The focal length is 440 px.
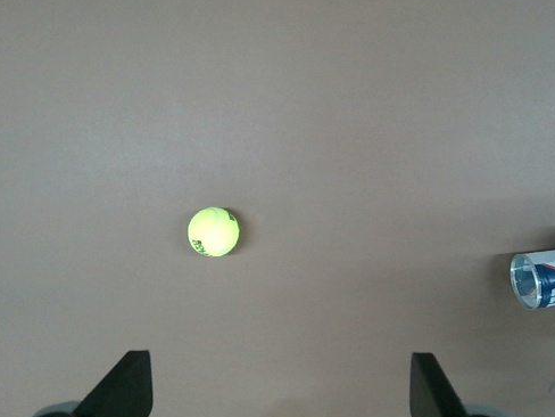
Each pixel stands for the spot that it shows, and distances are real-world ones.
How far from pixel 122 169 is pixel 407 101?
419 mm

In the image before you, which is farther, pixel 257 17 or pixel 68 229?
pixel 68 229

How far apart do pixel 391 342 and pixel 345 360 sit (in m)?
0.07

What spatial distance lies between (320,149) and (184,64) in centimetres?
22.6

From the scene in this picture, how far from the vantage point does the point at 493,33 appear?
1.950ft

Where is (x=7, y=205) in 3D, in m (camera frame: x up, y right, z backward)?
(0.004, -0.394, -0.669)

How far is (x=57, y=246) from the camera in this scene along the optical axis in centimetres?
66.8

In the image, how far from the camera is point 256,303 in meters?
0.65

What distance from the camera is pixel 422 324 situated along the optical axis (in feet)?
2.07

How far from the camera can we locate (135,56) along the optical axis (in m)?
0.64

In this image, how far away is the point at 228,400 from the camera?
0.66 m

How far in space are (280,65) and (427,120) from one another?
0.725ft

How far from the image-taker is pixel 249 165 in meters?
0.64

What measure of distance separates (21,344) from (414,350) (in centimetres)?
58.7

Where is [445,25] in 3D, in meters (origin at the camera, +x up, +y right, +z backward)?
(0.255, 0.234, -0.599)

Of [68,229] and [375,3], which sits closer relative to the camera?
[375,3]

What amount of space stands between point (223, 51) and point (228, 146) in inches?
5.21

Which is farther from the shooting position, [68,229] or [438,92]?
[68,229]

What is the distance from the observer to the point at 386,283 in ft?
2.07

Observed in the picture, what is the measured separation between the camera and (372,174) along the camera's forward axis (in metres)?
0.62

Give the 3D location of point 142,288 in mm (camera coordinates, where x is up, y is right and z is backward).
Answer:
(-118, -197, -662)
